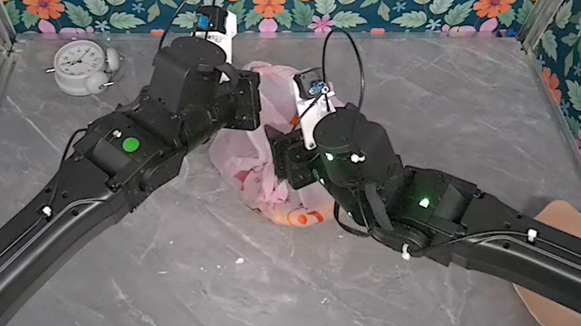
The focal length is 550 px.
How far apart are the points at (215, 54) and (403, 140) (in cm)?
63.4
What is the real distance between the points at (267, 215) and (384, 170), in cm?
41.0
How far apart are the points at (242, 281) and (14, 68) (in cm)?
68.7
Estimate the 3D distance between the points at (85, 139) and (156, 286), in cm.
46.9
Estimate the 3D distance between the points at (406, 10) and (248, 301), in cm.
71.6
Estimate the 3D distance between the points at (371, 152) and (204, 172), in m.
0.542
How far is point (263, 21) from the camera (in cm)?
123.7
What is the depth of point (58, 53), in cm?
113.0
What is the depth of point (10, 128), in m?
1.087
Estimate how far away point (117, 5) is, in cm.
120.5
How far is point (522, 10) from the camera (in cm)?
122.5
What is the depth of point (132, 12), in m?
1.219
